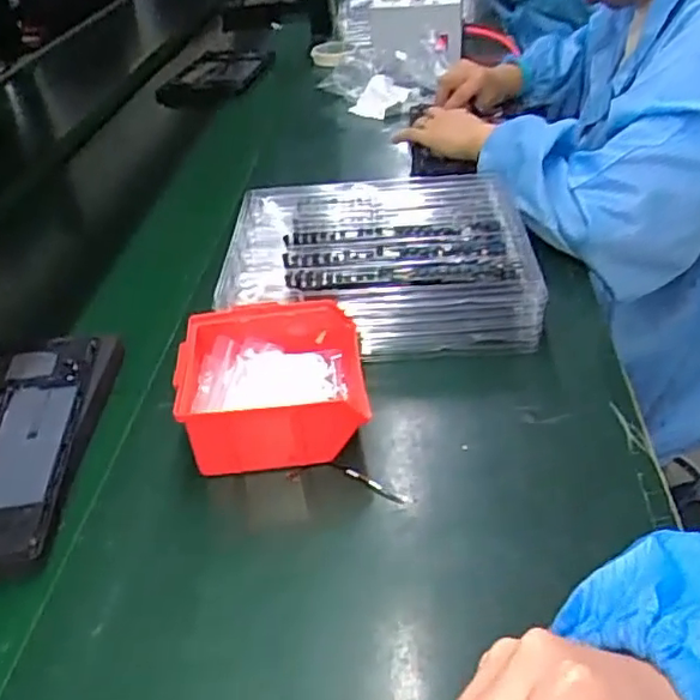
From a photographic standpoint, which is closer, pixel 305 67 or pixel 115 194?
pixel 305 67

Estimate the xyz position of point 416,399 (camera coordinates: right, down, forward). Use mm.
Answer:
(55, 41, 587)

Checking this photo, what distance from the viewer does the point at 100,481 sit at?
527 mm

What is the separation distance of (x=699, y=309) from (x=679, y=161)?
0.763ft

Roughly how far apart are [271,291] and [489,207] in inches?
9.42

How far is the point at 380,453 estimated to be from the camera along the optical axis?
530 mm

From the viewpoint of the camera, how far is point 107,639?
1.402ft

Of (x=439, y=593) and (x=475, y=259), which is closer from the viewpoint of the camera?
(x=439, y=593)

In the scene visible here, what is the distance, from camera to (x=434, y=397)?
590 mm

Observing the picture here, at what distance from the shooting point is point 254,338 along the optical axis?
1.910ft

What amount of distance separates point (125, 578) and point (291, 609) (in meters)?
0.12

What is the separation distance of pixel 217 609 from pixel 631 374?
616 millimetres

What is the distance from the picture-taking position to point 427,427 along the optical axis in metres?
0.55

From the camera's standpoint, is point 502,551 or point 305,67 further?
point 305,67

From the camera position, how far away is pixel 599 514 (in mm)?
473

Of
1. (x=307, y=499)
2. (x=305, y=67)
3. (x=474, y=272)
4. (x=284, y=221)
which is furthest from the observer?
(x=305, y=67)

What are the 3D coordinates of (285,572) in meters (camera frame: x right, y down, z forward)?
(-0.041, 0.141, 0.454)

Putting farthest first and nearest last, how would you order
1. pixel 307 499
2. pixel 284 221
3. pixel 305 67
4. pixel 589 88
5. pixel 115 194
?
pixel 115 194 > pixel 305 67 > pixel 589 88 > pixel 284 221 > pixel 307 499

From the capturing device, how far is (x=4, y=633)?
1.456 feet

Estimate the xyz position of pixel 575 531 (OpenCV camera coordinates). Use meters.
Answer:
(0.147, 0.118, 0.464)

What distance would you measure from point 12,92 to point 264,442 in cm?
112.8

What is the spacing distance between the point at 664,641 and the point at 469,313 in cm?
34.5

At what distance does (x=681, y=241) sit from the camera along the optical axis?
69.8cm
